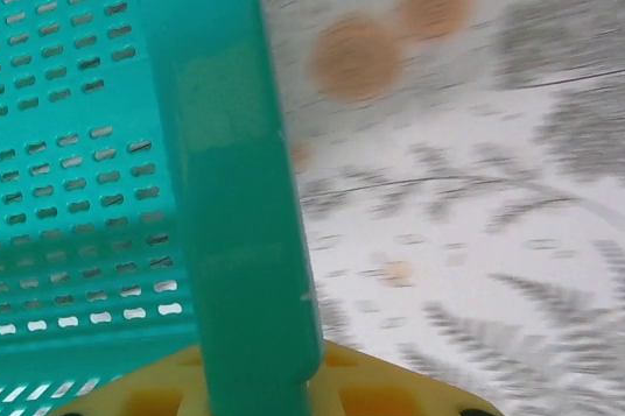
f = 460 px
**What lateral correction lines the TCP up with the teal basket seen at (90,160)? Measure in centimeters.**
6cm to the left.

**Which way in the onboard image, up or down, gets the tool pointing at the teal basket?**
Up.

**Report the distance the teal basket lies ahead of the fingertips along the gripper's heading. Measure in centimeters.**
Approx. 9cm.

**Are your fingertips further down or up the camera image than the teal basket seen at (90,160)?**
Down.

